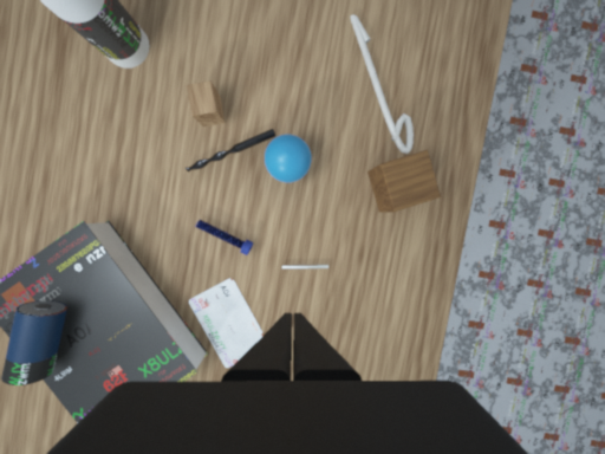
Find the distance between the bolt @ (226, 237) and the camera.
0.283 m.
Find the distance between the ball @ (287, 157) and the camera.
0.247 m.
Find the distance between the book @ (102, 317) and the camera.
0.258 m.
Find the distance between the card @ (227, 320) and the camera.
0.297 m.
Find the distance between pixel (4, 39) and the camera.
0.278 m.
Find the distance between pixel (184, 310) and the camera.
0.296 m.
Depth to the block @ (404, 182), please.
0.251 m.
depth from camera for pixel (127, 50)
0.260 m.
